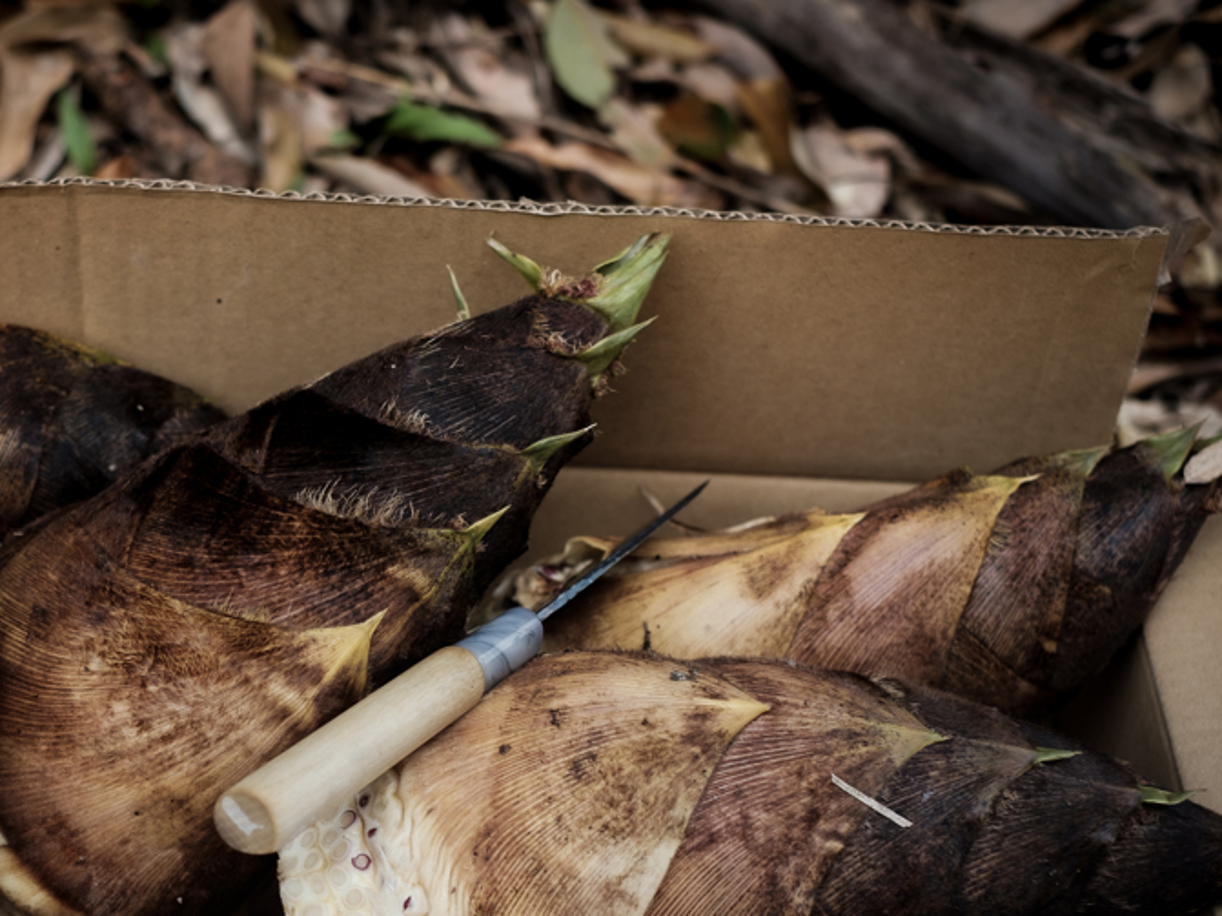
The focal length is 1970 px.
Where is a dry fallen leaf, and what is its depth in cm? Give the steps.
Position in the image: (618, 173)
Endpoints: (509, 142), (718, 204)
Apparent span = √((718 - 509)² + (204 - 142)²) = 218 px
Real span ≈ 10.3 cm
Depth = focal length · real span / apparent span = 1970 · 10.3 / 218 = 93.1 cm
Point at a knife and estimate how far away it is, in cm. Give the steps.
Position in the image: (394, 720)
Endpoints: (226, 840), (703, 485)
Apparent span = √((703 - 226)² + (840 - 485)²) = 595 px
Real span ≈ 17.7 cm
Depth = focal length · real span / apparent span = 1970 · 17.7 / 595 = 58.6 cm
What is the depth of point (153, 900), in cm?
62.4
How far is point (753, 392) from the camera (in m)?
0.748
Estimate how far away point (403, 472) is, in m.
0.617
